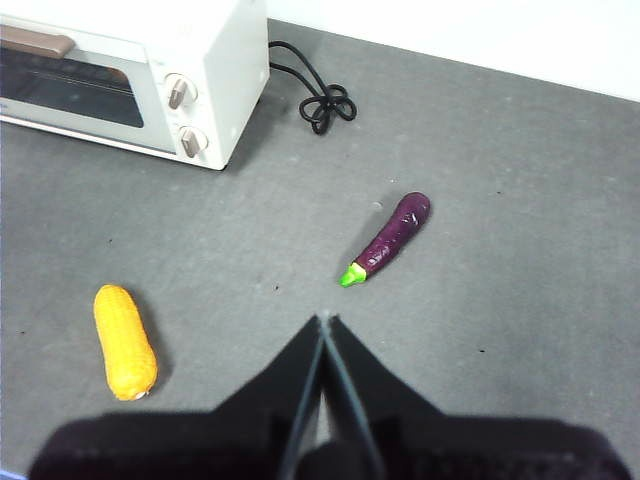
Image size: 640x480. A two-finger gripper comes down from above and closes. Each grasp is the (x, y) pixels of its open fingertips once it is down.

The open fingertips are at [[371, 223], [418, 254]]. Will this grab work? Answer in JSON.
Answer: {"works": true}

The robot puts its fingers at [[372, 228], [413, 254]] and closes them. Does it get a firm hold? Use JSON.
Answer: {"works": true}

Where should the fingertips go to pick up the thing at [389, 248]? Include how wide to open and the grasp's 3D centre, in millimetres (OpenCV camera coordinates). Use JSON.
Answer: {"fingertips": [[371, 235], [406, 257]], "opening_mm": 53, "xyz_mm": [76, 10, 570]}

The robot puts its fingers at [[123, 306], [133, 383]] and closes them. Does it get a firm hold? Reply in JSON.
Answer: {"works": false, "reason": "too_narrow"}

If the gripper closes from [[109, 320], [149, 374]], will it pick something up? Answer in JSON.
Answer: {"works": false, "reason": "too_narrow"}

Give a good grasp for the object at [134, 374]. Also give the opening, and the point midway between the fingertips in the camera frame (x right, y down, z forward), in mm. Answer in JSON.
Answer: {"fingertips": [[96, 354], [157, 330]], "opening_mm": 62, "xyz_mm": [-213, 111, 480]}

